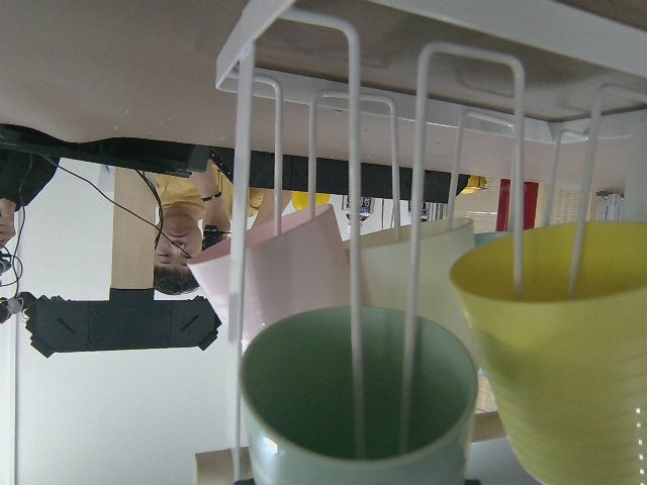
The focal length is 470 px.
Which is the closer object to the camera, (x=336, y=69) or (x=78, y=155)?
(x=336, y=69)

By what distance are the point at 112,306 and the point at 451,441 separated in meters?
1.14

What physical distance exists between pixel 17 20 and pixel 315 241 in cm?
15.0

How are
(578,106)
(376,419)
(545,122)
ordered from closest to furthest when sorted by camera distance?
(376,419) < (578,106) < (545,122)

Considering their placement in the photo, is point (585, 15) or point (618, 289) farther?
point (618, 289)

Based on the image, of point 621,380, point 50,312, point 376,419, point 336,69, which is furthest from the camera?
point 50,312

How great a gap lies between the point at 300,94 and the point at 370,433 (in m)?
0.17

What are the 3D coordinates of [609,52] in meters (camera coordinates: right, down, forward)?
(0.091, -0.062, 0.150)

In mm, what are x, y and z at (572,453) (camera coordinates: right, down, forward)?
(82, 68, 154)

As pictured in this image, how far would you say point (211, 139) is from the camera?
0.53 metres

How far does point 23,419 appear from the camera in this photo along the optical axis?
7.427ft

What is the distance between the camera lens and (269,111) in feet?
1.12

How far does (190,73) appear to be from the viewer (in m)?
0.25

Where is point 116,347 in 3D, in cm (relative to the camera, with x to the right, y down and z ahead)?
(-49.5, 24.3, 112.3)

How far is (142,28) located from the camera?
0.19m

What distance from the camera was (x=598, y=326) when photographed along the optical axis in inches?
5.36

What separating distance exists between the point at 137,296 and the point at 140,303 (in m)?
0.02

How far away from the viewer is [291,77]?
238mm

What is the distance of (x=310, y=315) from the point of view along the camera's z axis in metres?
0.16

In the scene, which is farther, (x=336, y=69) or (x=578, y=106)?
(x=578, y=106)

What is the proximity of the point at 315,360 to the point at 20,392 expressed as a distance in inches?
103.36

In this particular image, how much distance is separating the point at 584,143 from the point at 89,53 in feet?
1.18

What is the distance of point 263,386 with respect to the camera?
5.84 inches
